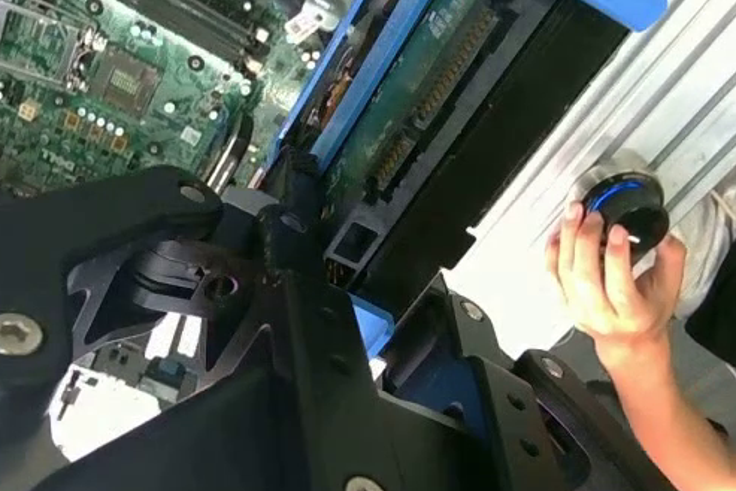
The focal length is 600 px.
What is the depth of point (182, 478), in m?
0.065
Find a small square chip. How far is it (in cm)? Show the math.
Pixel: (124, 82)
Endpoints: (97, 70), (152, 94)
Size in pixels = √((152 − 97)² + (94 − 70)²) = 60 px
True size ≈ 4.1 cm
Distance = focal length × true size / size in pixels = 600 × 4.1 / 60 = 41.0 cm
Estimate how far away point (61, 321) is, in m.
0.072
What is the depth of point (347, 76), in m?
0.159
